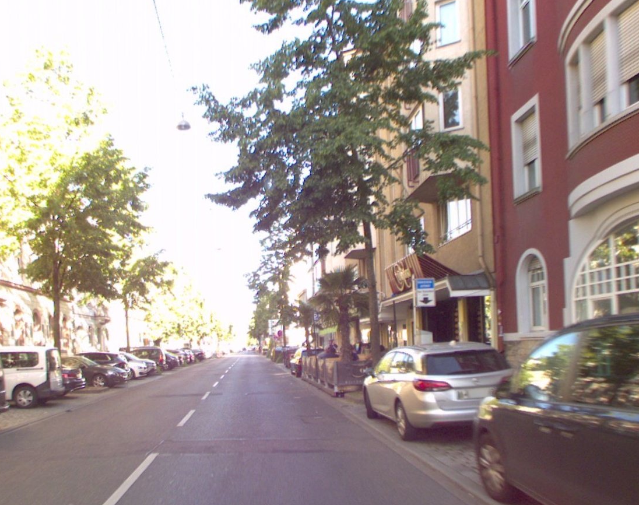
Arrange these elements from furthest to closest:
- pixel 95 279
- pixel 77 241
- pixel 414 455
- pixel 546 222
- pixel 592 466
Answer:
pixel 95 279
pixel 77 241
pixel 546 222
pixel 414 455
pixel 592 466

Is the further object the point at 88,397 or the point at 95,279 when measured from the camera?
the point at 95,279

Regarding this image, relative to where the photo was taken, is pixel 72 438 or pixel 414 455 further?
pixel 72 438

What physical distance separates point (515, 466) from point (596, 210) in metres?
9.10

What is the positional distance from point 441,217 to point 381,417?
1231 centimetres

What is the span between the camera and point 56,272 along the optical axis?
21.6 meters

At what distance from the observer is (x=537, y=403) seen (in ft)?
15.0

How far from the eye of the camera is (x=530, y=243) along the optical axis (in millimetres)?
15424

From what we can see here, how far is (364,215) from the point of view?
46.0 feet

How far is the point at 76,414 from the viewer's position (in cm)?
1296

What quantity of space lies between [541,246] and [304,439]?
8725 mm

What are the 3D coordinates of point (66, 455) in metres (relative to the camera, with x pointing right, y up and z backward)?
(-3.70, -2.90, -7.50)

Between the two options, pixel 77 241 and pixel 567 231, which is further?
pixel 77 241

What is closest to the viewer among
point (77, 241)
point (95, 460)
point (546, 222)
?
point (95, 460)

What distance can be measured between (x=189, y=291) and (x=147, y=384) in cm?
3817

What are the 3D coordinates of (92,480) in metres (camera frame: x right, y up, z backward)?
(-2.67, -2.62, -6.02)

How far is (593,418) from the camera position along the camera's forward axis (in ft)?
11.9

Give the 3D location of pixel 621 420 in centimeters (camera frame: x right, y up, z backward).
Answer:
(168, -96, -338)

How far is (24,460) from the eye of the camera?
732 cm

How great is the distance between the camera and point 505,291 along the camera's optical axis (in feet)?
54.8

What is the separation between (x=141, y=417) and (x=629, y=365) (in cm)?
1078

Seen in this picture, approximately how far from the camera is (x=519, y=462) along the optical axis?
185 inches

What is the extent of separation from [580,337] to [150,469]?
494 cm
